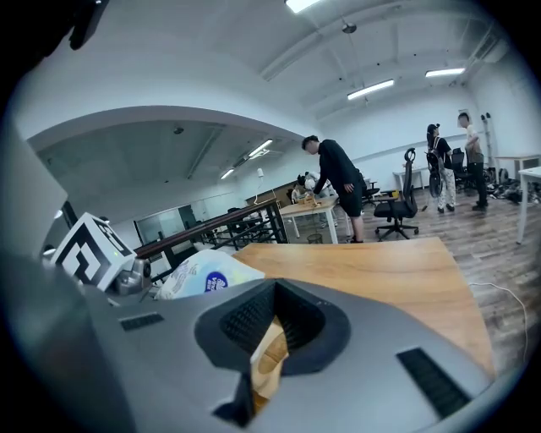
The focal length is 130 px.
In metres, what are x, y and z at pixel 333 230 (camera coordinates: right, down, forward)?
(0.705, 0.176, 1.463)

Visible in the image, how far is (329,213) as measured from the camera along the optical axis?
1.451 meters

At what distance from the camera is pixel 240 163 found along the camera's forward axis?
191.48 inches

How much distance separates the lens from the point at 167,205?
4.664m

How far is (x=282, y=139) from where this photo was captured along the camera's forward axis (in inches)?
181.80

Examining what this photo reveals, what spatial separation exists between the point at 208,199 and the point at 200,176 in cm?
123.6

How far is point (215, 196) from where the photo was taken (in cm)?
582.7

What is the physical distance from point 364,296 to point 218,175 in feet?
22.263

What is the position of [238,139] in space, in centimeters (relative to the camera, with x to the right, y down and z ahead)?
(-126.7, -267.8, 398.0)

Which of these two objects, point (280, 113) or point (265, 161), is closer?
point (280, 113)

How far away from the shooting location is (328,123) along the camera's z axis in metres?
3.767

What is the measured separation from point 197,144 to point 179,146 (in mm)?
587

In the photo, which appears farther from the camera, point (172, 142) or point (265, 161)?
point (265, 161)

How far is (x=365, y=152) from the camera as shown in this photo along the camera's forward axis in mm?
3444

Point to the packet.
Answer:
(207, 276)

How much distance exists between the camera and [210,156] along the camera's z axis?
441.5 centimetres

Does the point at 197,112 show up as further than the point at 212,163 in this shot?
No

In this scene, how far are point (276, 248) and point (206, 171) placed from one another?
6.378m
